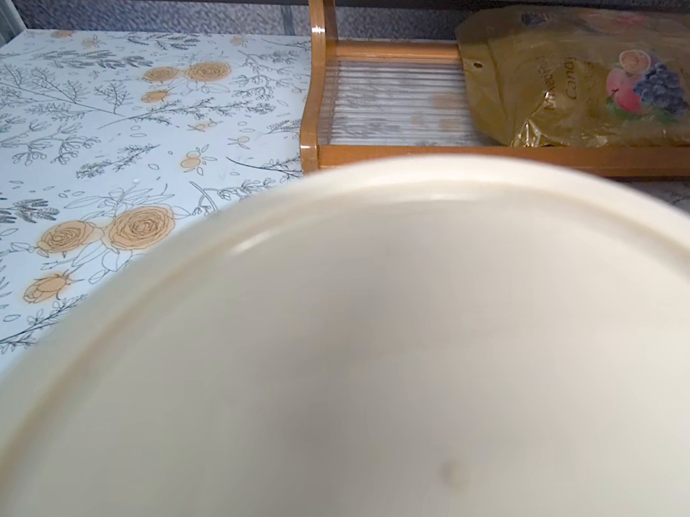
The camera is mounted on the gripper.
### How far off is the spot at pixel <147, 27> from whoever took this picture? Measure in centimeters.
I'd estimate 54.6 centimetres.

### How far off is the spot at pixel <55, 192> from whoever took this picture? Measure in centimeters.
I'd estimate 33.9 centimetres.

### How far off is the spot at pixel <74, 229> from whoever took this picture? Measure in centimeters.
I'd estimate 31.2 centimetres.

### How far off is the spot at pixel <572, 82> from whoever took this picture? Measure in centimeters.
I'd estimate 30.6 centimetres.

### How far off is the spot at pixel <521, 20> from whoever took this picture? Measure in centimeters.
I'd estimate 37.9 centimetres.

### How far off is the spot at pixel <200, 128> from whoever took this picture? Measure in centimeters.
I'd estimate 38.3 centimetres.

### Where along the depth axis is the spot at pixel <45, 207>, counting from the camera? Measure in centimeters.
It's 32.9 centimetres away.

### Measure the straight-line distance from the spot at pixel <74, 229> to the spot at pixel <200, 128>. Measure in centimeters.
approx 11.9 centimetres

